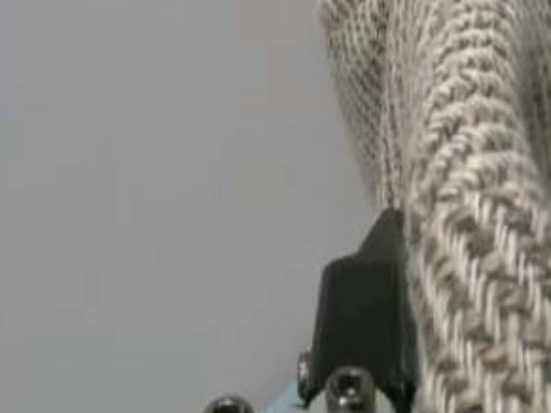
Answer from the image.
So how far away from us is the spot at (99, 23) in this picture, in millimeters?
673
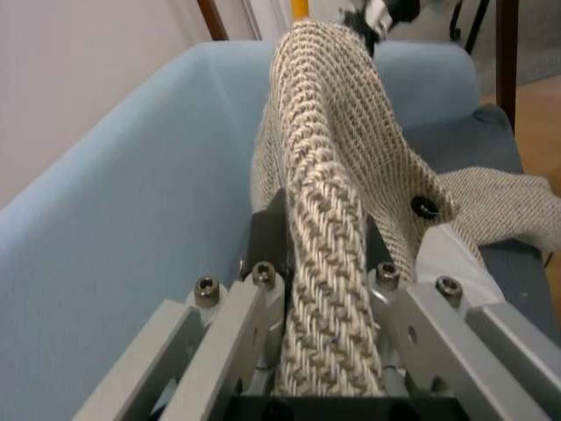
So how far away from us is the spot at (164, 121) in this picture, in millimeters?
664
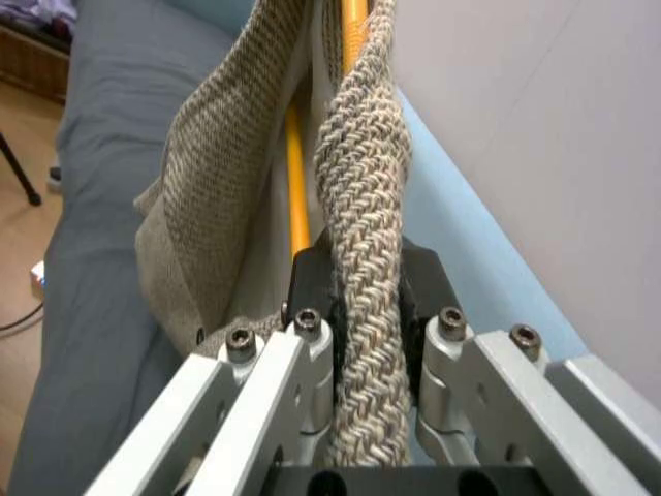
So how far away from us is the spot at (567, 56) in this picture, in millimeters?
613
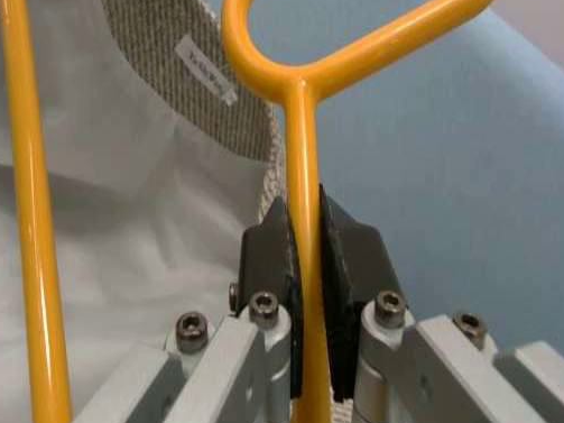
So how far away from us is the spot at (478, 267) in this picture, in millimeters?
528
